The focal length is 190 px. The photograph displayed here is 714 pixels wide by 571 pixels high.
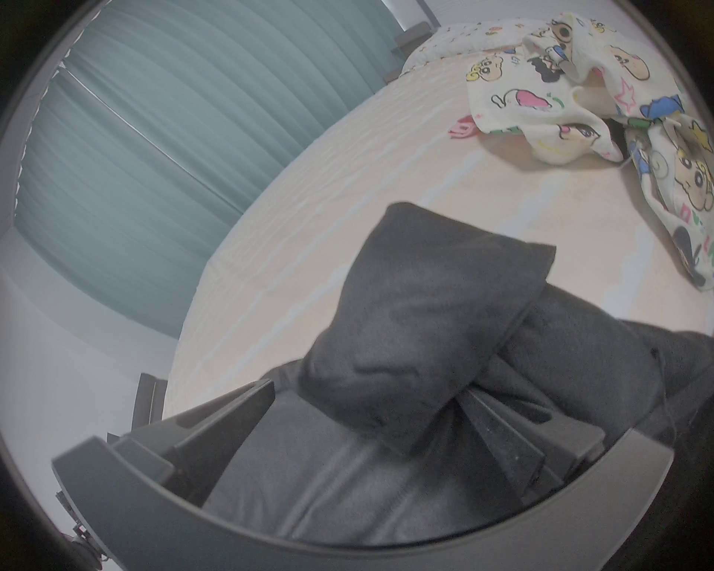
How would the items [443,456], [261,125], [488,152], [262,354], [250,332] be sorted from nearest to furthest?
[443,456] < [488,152] < [262,354] < [250,332] < [261,125]

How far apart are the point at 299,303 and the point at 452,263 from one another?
0.479 ft

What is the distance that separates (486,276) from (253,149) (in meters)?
1.377

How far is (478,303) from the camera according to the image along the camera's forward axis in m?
0.077

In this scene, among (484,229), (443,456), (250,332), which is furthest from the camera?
(250,332)

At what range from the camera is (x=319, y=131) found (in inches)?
39.52

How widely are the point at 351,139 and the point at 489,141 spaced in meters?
0.360

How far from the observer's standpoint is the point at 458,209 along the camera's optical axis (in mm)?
129

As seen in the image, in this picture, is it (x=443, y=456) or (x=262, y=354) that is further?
(x=262, y=354)

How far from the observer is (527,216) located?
0.310 feet

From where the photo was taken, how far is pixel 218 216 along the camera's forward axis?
43.69 inches

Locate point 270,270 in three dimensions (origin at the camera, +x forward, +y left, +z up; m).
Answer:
(0.273, 0.128, 0.024)

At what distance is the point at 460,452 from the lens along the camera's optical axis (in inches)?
2.26

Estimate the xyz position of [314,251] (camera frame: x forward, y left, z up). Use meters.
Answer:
(0.219, 0.048, 0.040)

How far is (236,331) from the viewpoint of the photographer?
0.834 feet

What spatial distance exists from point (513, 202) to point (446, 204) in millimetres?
51

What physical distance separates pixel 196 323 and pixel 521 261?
2.339 feet

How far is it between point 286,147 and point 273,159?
114 mm

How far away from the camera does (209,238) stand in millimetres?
1179

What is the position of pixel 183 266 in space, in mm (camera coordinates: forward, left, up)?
(1220, 1390, 161)

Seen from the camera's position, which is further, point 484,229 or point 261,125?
point 261,125

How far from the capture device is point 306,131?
974mm
